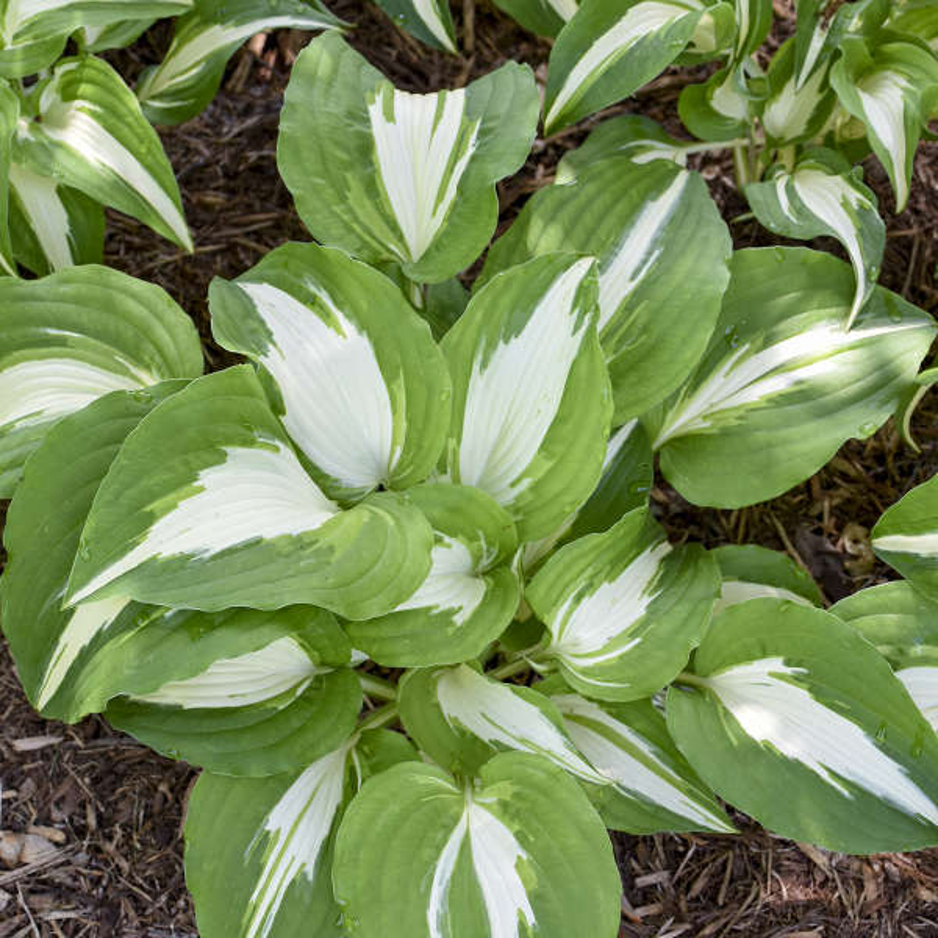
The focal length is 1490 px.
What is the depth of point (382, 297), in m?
0.68
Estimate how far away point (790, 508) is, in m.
0.87
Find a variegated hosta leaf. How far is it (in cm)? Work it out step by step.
Pixel: (239, 516)
Opposite edges: (102, 488), (427, 560)
Apparent span = √((427 - 102)² + (560 - 488)²) = 333 px
Real span ≈ 14.5 cm
Depth = focal length · real span / apparent span = 1490 · 14.5 / 333 = 64.9 cm
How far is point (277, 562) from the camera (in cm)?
64.1
